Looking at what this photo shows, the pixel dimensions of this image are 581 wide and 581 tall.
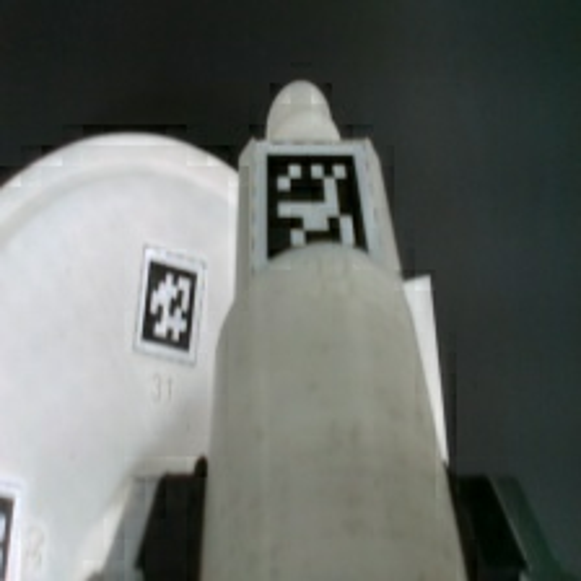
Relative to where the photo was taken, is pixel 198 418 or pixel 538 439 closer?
pixel 198 418

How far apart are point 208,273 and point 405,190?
0.096 metres

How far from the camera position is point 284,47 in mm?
193

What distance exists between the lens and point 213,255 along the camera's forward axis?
0.589ft

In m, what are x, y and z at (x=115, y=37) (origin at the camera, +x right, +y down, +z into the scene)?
(-0.079, -0.062, 0.182)

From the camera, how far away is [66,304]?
17.0 centimetres

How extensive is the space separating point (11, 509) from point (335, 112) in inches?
6.61

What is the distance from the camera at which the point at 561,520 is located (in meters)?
0.204

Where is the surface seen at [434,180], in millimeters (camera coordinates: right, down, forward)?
(68, -29, 201)

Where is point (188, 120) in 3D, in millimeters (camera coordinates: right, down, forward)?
(-48, -42, 185)

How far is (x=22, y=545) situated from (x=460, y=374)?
0.642 ft

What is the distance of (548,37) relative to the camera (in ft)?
0.708

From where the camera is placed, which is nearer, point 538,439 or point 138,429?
point 138,429

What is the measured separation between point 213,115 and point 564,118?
180mm

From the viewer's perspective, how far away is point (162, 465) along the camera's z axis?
0.567ft

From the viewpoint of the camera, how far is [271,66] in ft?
0.630

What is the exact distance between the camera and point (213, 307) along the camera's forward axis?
17.9 centimetres

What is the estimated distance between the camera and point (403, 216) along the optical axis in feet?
0.647

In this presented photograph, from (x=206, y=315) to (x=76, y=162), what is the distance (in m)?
0.063

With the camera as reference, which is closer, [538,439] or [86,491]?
[86,491]
